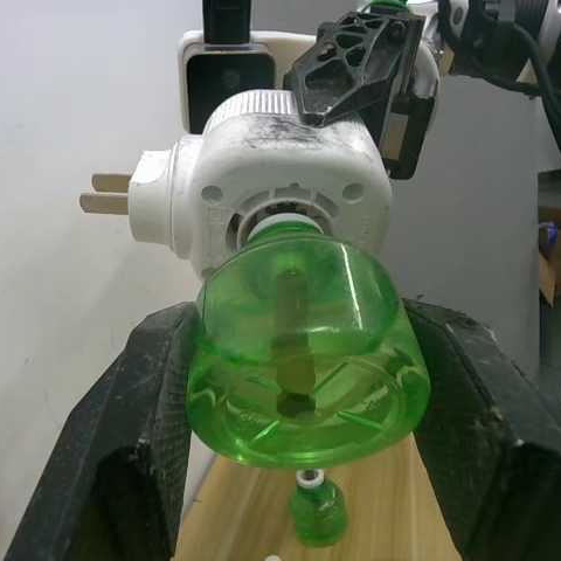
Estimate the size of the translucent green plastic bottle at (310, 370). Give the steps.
True size ≈ 4.5 cm
Edges: (299, 468), (326, 236)
Size in pixels = sqrt((326 - 299)^2 + (468 - 236)^2) = 234 px
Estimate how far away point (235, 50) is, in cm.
17.8
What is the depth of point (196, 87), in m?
0.18
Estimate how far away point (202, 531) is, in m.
0.38
